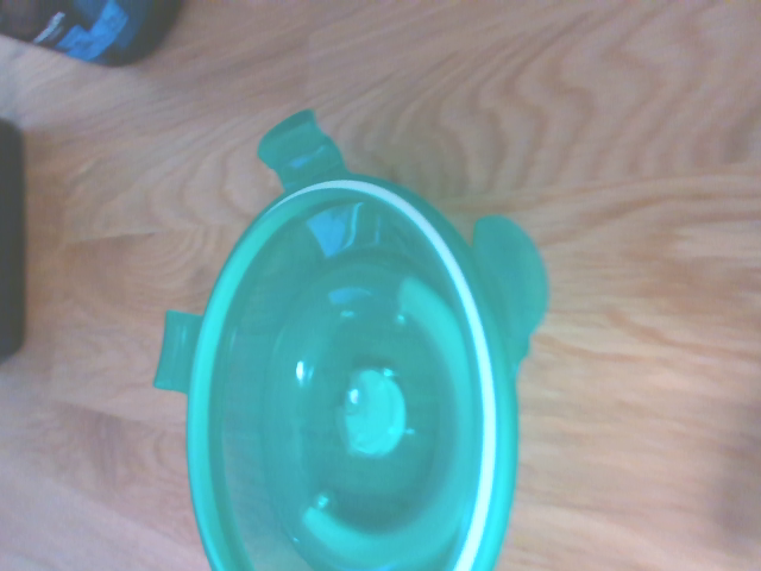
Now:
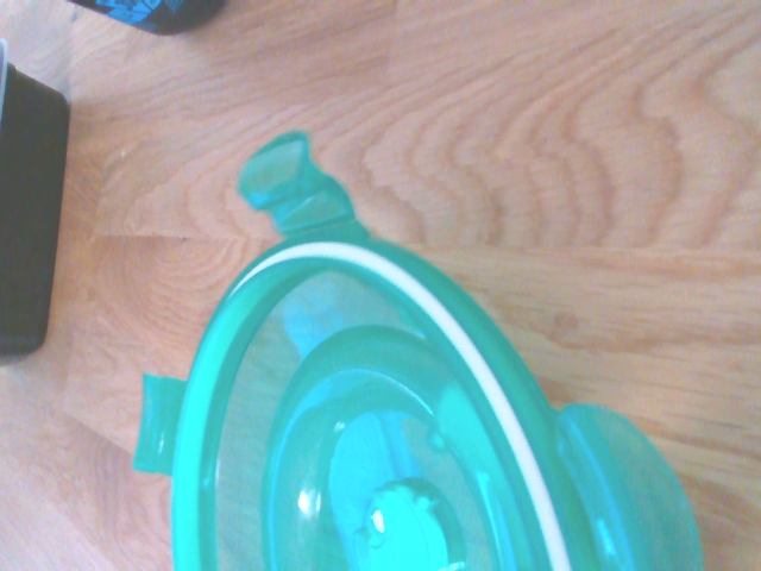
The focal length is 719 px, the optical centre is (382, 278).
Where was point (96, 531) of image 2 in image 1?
[97, 489]
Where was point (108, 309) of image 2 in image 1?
[85, 304]
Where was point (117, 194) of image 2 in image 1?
[81, 205]
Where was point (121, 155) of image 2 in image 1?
[81, 171]
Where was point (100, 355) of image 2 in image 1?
[82, 343]
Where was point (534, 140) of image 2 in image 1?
[414, 130]
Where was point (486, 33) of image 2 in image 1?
[374, 56]
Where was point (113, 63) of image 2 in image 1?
[63, 93]
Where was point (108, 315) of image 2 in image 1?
[86, 309]
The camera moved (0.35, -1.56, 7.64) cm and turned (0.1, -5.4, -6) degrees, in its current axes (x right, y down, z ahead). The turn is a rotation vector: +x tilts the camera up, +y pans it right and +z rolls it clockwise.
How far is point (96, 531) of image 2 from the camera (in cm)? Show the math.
In image 1: (97, 489)
Lens distortion: small
Without the rotation = (97, 489) rotated by (-0.1, 5.4, 6) degrees = (153, 457)
Shift in y = 457 − 531 = -74 px
Pixels from centre = 457 − 278 = 179 px
Depth = (focal length × move down − pixels from centre × move ahead) / shift = (719 × (-1.56) − 179 × 7.64) / (-74) = (-1121.64 − 1367.56) / (-74) = -2489.2 / (-74) = 33.6 cm
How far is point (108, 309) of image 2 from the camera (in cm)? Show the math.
In image 1: (85, 304)
Lens distortion: small
Without the rotation = (85, 304) rotated by (-0.1, 5.4, 6) degrees = (160, 278)
Shift in x = 160 − 108 = 52 px
Pixels from centre = 160 − 382 = -222 px
Depth = (focal length × move right − pixels from centre × move ahead) / shift = (719 × 0.35 − (-222) × 7.64) / 52 = (251.65 − (-1696.08)) / 52 = 1947.73 / 52 = 37.5 cm
